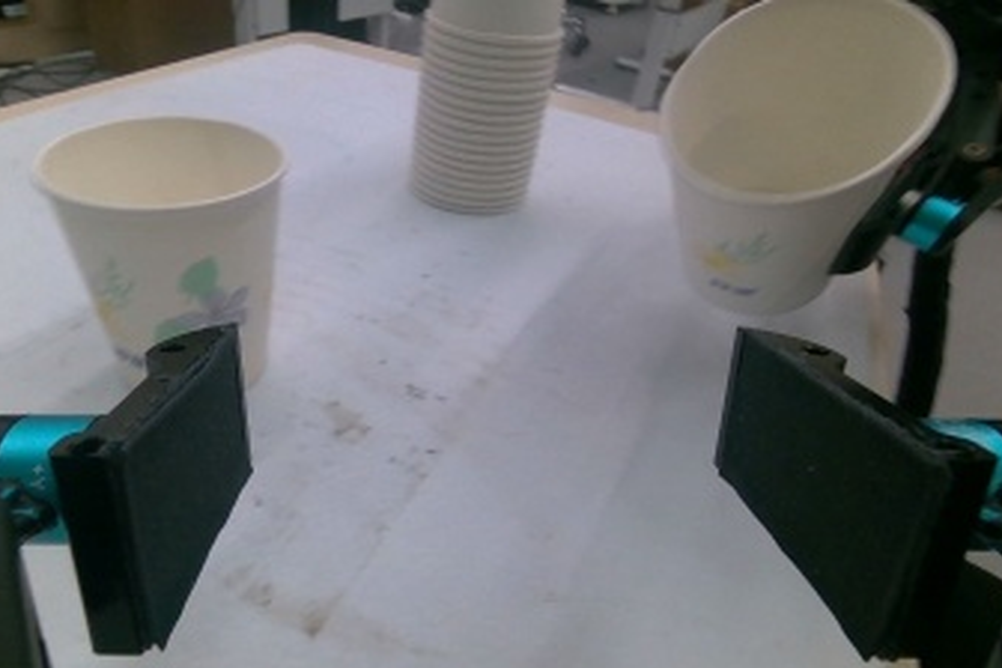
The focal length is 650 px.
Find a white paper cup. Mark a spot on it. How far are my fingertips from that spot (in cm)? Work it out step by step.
Where the fingertips would meet: at (481, 400), depth ≈ 11.4 cm
White paper cup: at (159, 186), depth ≈ 22.6 cm
Ahead = object depth − fingertip depth = 22.6 − 11.4 = 11.2 cm
Right of the fingertips ≈ -10.3 cm
Down from the fingertips ≈ -6.8 cm
Total distance = √(ahead² + right² + down²) = √(11.2² + (-10.3)² + (-6.8)²) = 16.7 cm
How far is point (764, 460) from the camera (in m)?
0.10
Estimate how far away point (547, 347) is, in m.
0.28
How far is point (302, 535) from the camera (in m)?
0.19
